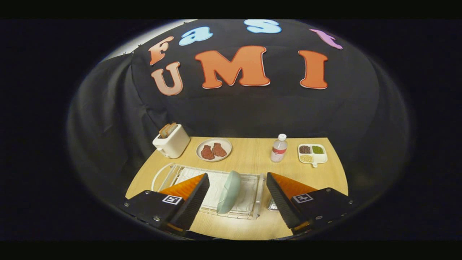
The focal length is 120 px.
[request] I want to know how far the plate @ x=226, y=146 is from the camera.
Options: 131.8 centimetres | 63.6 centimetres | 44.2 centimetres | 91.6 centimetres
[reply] 63.6 centimetres
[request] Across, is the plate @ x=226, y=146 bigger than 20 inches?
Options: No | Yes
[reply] No
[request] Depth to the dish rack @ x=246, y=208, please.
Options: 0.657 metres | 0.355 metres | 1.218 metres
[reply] 0.355 metres
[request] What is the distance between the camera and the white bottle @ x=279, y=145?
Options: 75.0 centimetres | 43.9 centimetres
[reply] 43.9 centimetres
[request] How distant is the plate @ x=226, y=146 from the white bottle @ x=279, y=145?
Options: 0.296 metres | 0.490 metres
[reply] 0.296 metres
